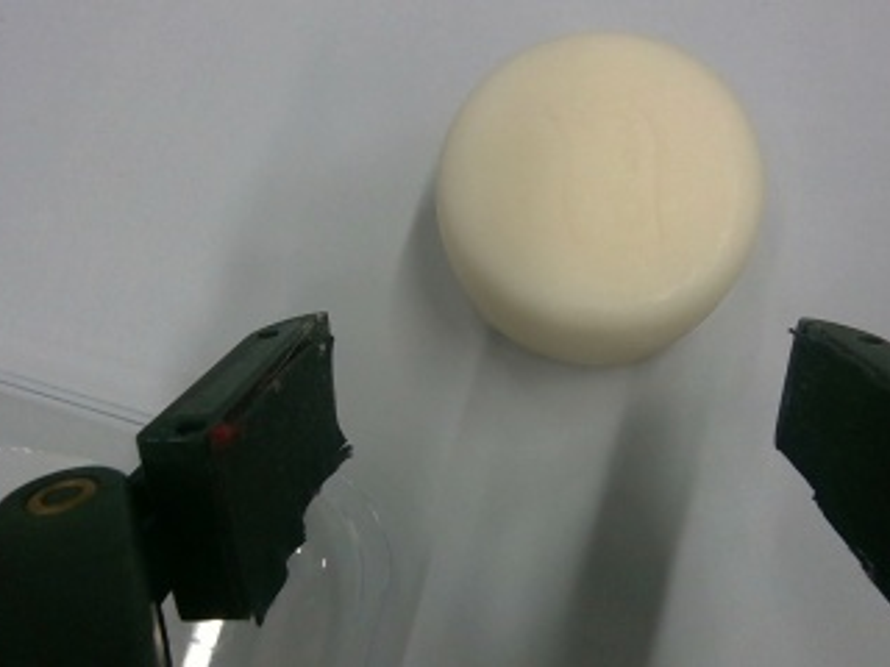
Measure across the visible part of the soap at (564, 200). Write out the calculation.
Actual size ≈ 6.2 cm
Endpoints: (438, 200), (760, 200)
Apparent size = 760 − 438 = 322 px
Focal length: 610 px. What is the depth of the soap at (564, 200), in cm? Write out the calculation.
Distance = focal length × actual size / apparent size = 610 × 6.2 / 322 = 11.7 cm
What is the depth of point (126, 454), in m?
0.145
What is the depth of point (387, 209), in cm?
15.5
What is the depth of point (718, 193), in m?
0.113
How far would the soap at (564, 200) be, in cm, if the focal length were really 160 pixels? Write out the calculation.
Distance = focal length × actual size / apparent size = 160 × 6.2 / 322 = 3.1 cm
